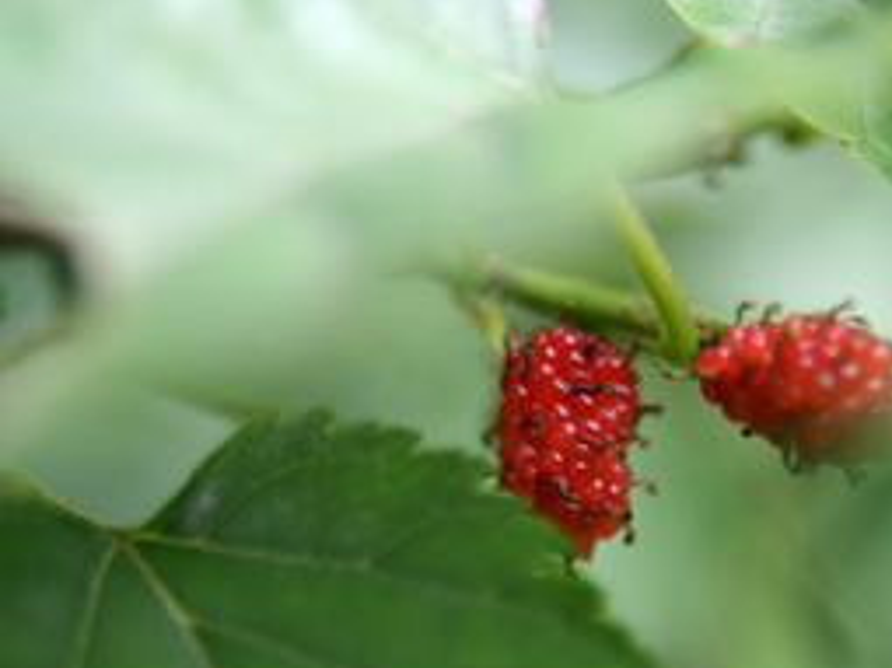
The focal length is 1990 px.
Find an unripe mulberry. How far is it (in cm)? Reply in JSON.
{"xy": [568, 431], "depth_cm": 13.6}
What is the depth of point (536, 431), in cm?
13.6
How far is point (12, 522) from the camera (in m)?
0.120
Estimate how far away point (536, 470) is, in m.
0.136
